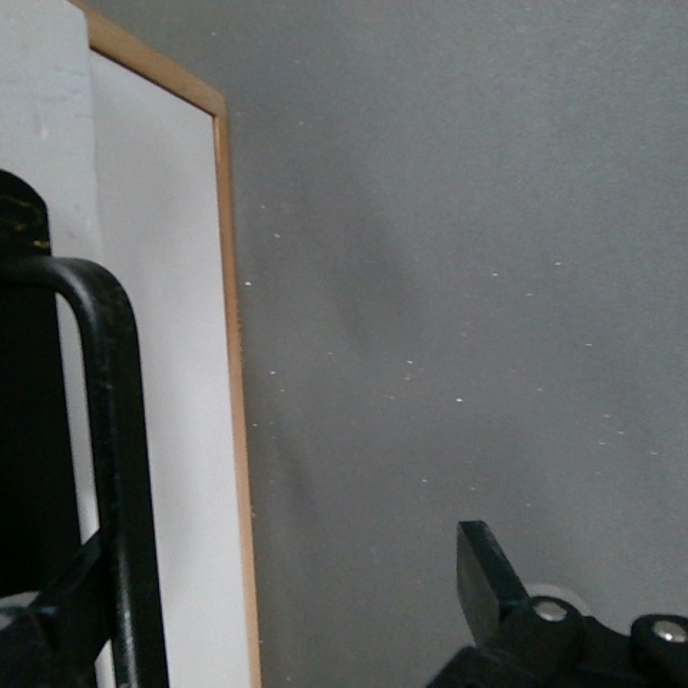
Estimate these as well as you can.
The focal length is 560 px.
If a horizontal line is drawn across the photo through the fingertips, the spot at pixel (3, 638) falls below it.
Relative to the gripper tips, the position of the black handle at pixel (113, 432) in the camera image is higher.
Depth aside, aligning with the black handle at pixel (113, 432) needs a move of 3.8cm to the left and 4.8cm up.
